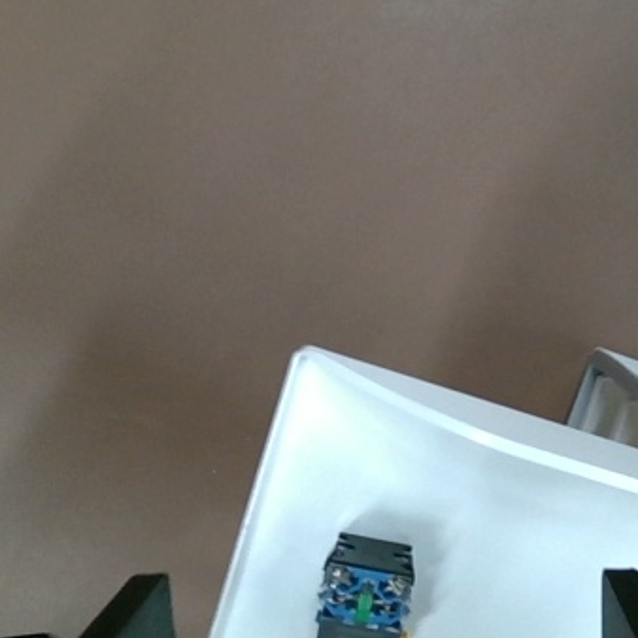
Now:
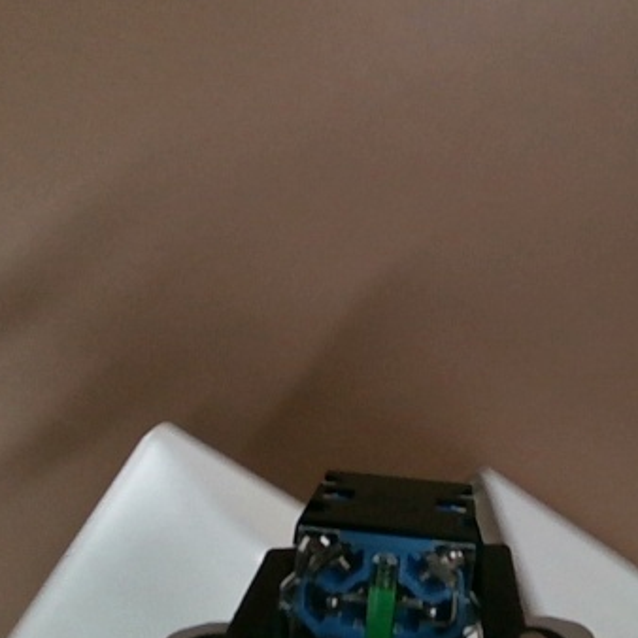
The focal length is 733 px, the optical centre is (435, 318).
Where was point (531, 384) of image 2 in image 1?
[620, 241]
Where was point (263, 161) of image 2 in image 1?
[262, 82]
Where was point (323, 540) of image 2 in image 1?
moved
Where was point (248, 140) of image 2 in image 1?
[240, 65]
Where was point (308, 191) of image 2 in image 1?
[317, 100]
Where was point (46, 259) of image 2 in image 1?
[75, 253]
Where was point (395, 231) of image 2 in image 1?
[420, 114]
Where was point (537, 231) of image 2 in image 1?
[572, 68]
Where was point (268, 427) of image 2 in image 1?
hidden
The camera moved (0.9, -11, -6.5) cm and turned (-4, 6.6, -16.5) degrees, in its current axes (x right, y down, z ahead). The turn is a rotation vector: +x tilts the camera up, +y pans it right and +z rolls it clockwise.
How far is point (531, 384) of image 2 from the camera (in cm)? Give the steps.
In image 1: (620, 241)
Lens distortion: small
Without the rotation = (620, 241) rotated by (4, -6.6, 16.5) degrees = (556, 235)
Shift in y = 235 - 384 = -149 px
Pixels from centre = 235 - 318 = -83 px
Depth = (focal length × move down - pixels from centre × move ahead) / shift = (733 × (-11) - (-83) × (-6.5)) / (-149) = (-8063 - 539.5) / (-149) = -8602.5 / (-149) = 57.7 cm
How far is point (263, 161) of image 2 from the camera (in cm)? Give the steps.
In image 1: (262, 82)
Lens distortion: small
Without the rotation = (262, 82) rotated by (4, -6.6, 16.5) degrees = (252, -38)
Shift in y = -38 - 161 = -199 px
Pixels from centre = -38 - 318 = -356 px
Depth = (focal length × move down - pixels from centre × move ahead) / shift = (733 × (-11) - (-356) × (-6.5)) / (-199) = (-8063 - 2314) / (-199) = -10377 / (-199) = 52.1 cm
